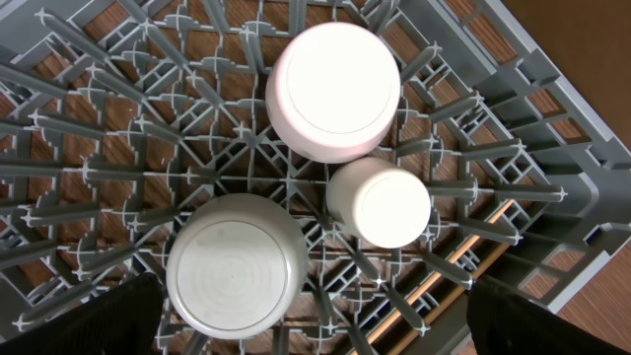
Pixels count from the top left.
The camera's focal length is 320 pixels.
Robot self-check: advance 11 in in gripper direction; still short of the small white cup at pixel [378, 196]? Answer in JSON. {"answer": false}
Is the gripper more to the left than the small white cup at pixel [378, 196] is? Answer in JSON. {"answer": true}
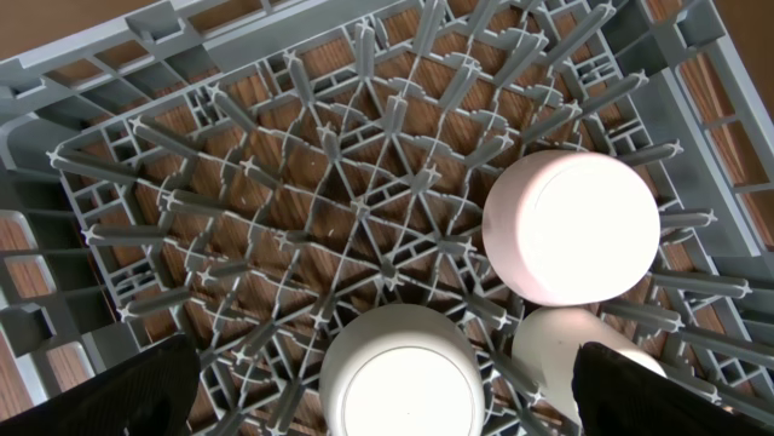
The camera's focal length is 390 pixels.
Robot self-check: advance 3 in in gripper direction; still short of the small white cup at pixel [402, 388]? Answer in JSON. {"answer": true}
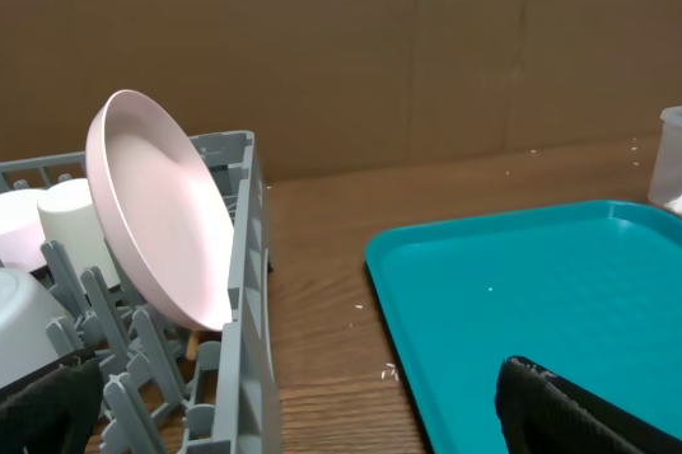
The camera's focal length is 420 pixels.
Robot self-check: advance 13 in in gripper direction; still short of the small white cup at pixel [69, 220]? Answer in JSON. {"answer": false}
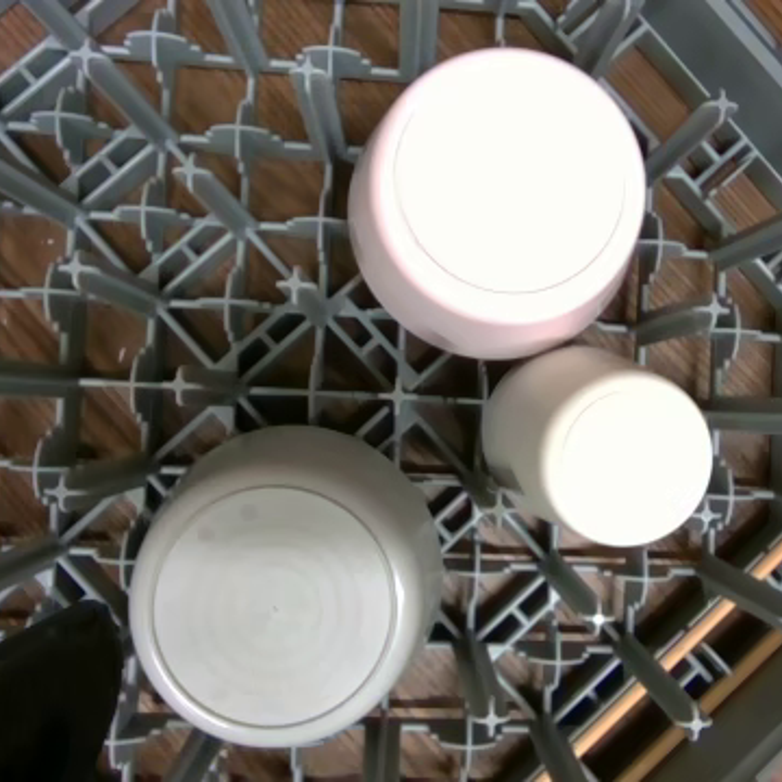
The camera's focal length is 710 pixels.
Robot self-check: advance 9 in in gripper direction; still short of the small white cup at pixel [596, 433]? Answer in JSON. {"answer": false}
